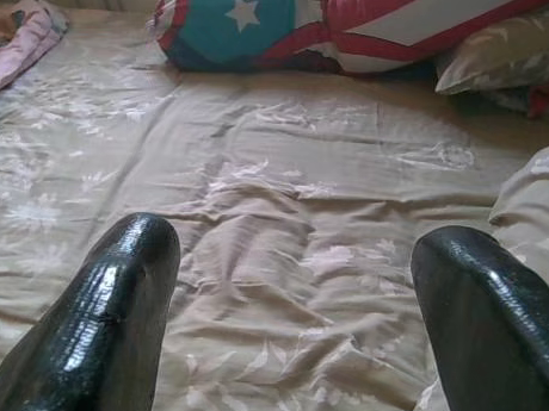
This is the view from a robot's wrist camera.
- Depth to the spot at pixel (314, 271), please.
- 611 millimeters.
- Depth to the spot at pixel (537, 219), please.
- 548 millimeters.
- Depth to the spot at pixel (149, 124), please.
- 891 millimeters.
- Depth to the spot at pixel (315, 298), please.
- 569 millimeters.
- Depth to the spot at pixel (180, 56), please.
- 1064 millimeters.
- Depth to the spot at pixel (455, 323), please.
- 86 millimeters.
